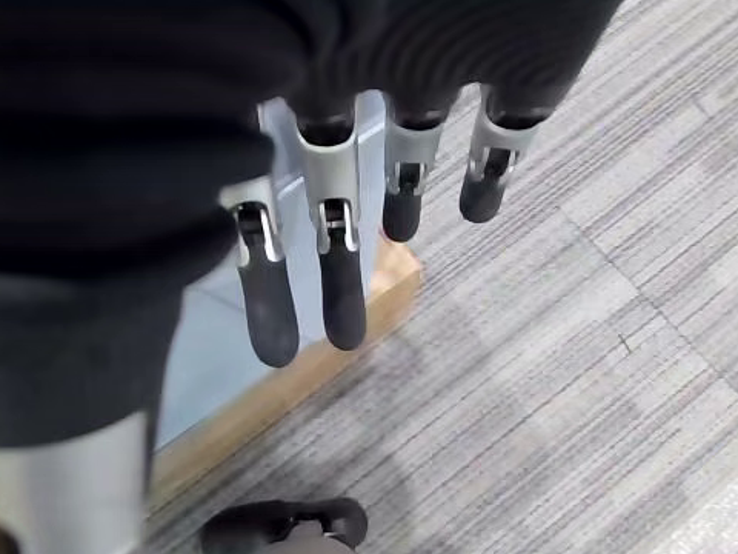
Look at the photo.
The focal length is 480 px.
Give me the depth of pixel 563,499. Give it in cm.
54
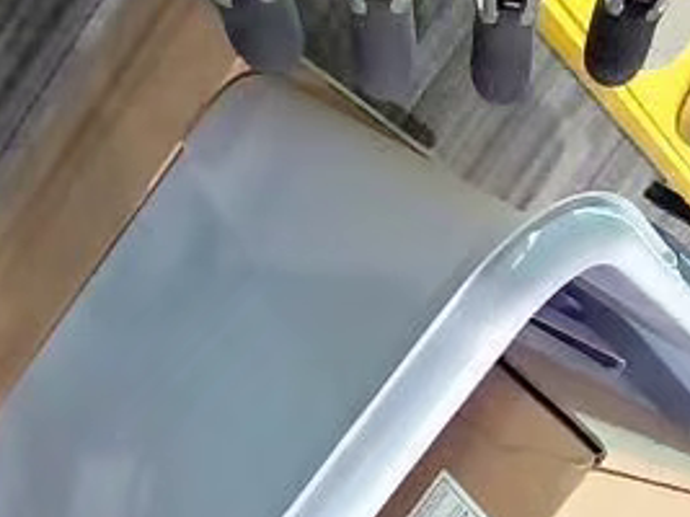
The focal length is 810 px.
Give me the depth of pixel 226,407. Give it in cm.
45
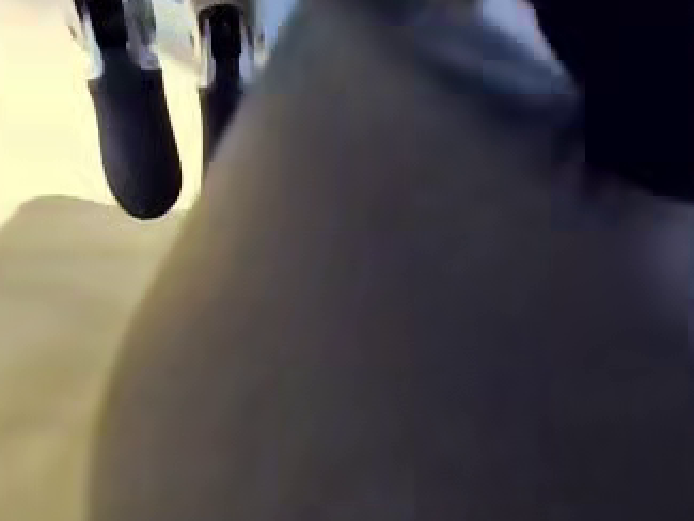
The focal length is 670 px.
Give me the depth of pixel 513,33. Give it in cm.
9
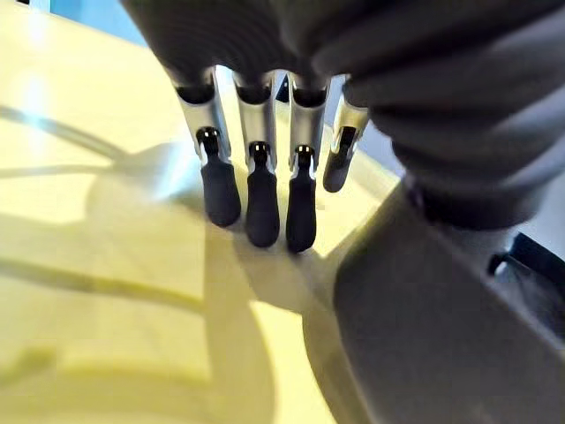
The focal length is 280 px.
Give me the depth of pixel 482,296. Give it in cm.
5
